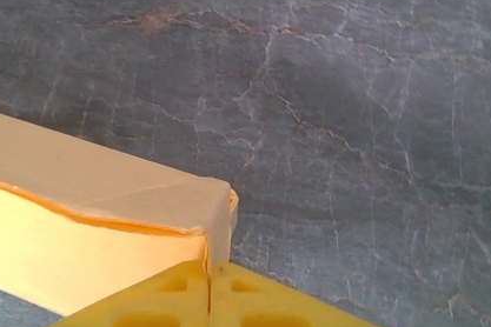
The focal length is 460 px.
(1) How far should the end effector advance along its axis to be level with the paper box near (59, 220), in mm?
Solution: 11 millimeters.
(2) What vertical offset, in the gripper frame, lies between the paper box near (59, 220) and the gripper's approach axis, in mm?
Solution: 7 millimeters up.
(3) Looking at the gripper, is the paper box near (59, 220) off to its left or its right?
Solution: Left.
